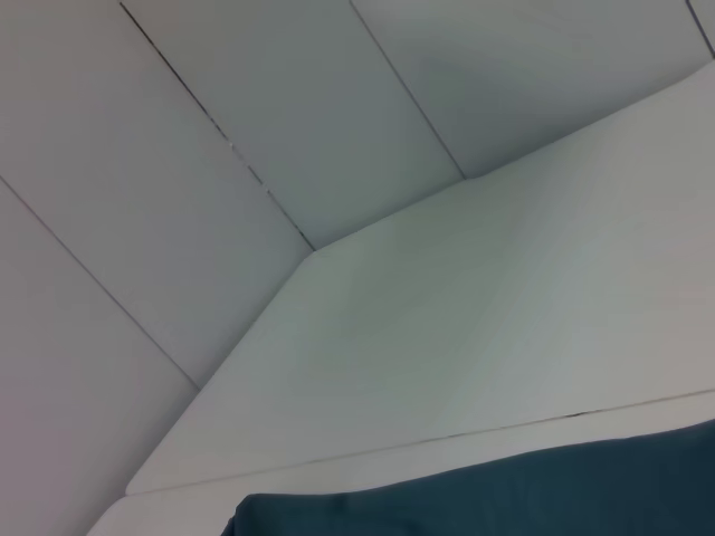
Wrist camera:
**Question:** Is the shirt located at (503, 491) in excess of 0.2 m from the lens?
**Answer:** Yep.

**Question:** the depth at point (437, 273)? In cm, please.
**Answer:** ~86.2 cm.

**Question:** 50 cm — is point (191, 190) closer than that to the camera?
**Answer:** Nope.

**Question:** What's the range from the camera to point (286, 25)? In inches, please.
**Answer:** ~41.2 in.

